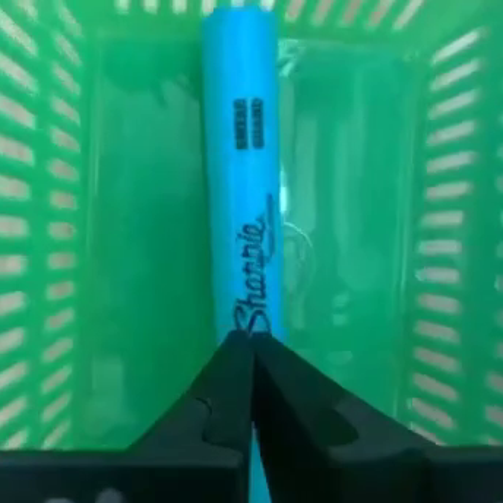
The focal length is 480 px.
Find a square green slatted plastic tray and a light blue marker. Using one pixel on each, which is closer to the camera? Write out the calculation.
Square green slatted plastic tray: at (470, 107), depth ≈ 12.1 cm
Light blue marker: at (239, 29), depth ≈ 9.7 cm
Compare the depths: 9.7 < 12.1
Closer to the camera: light blue marker
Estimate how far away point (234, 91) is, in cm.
10.2
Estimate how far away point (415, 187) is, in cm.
12.9
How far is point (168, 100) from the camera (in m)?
0.125
